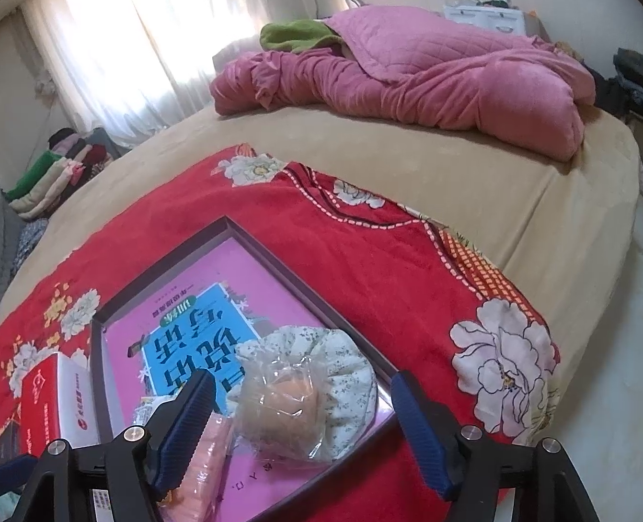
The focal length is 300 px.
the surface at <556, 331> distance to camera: 0.184 m
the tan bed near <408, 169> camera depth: 0.393 m
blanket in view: true
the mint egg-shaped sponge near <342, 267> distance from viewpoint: not in view
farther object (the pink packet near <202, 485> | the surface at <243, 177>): the surface at <243, 177>
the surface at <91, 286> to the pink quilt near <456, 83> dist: 0.714 m
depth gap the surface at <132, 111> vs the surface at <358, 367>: 1.775 m
